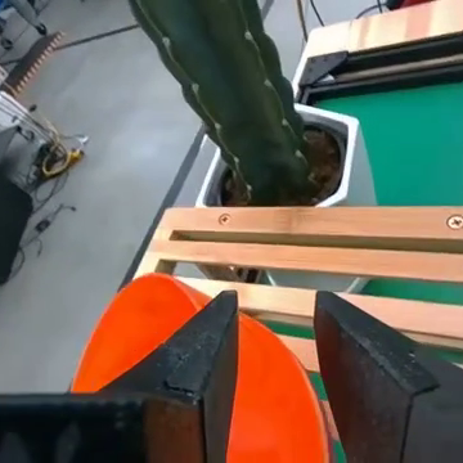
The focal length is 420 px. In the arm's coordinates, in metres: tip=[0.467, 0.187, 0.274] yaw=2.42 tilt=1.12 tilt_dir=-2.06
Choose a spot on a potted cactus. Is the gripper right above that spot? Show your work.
Potted cactus: pixel (236, 104)
Where the gripper would land: below the image
Gap right in the image ≈ -0.031 m
Gap up in the image ≈ 0.176 m
Image right, in the arm's axes = (cos(yaw), sin(yaw)) = (cos(2.42), sin(2.42)) = (-0.751, 0.661)
Image up, in the arm's axes = (-sin(yaw), cos(yaw)) = (-0.661, -0.751)
Move = gap right × image right + gap up × image up = -0.031 × (-0.751, 0.661) + 0.176 × (-0.661, -0.751) = (-0.093, -0.153) m
New position = tip + move = (0.467, 0.187) + (-0.093, -0.153) = (0.374, 0.034) m
Distance to move = √((-0.093)² + (-0.153)²) = 0.179 m
Lined up (within 0.02 m)? 0.179 ≥ 0.02, so no
